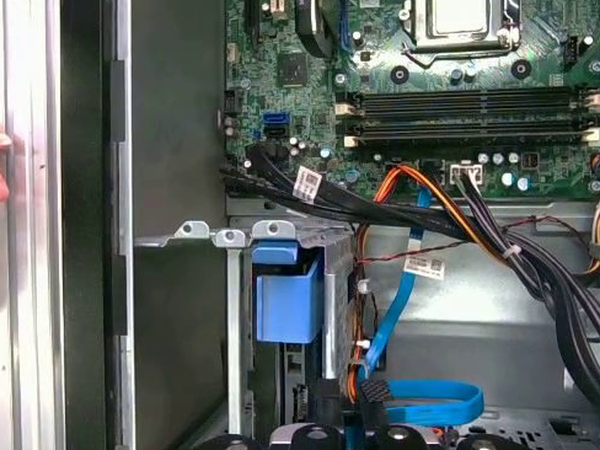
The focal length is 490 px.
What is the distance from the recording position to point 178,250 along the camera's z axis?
0.282 meters

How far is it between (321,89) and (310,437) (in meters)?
0.258

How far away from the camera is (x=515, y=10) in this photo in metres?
0.294

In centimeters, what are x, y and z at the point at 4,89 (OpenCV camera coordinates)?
(-24.6, -11.3, 40.9)

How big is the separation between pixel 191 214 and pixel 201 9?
128 millimetres

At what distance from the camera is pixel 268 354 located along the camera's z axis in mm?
200

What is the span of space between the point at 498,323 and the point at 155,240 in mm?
235

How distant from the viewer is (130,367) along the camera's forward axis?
19.8 cm

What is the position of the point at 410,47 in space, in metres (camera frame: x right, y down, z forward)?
(0.072, -0.116, 0.312)

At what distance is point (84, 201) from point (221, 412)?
187 millimetres

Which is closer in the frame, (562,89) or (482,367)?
(562,89)

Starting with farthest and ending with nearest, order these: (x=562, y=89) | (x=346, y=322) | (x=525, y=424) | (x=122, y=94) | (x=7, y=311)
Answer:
(x=7, y=311) → (x=525, y=424) → (x=562, y=89) → (x=346, y=322) → (x=122, y=94)

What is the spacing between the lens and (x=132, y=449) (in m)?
0.200

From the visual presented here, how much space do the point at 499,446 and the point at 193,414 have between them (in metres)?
0.226

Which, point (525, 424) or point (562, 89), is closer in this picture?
point (562, 89)

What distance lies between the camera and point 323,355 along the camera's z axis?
20.1cm

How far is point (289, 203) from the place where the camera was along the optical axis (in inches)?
10.90

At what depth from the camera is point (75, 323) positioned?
7.66 inches

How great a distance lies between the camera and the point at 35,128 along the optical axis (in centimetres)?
40.3

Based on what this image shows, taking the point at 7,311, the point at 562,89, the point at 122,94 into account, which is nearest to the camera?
the point at 122,94

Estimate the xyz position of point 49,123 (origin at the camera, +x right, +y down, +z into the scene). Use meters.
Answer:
(-0.203, -0.083, 0.400)

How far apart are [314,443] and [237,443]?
0.054 feet
